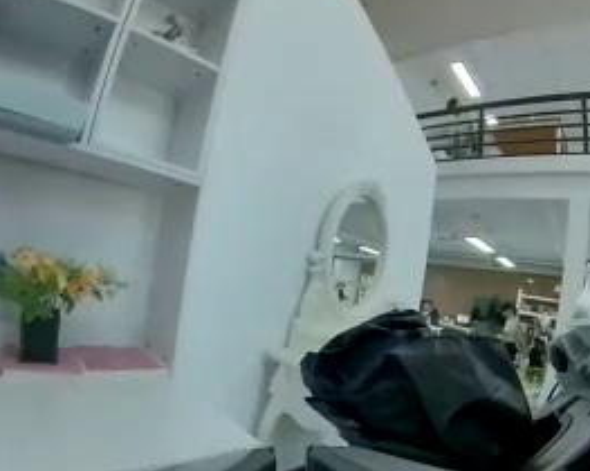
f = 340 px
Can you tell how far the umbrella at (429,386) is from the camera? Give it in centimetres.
About 13.9 cm from the camera.

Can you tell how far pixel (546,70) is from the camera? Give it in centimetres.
About 443.6 cm from the camera.

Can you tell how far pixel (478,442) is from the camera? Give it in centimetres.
About 12.6 cm from the camera.

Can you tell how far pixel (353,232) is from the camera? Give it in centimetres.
About 176.5 cm from the camera.

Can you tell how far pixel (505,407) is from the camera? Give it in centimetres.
About 13.0 cm from the camera.

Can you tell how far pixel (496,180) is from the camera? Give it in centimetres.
About 398.6 cm from the camera.

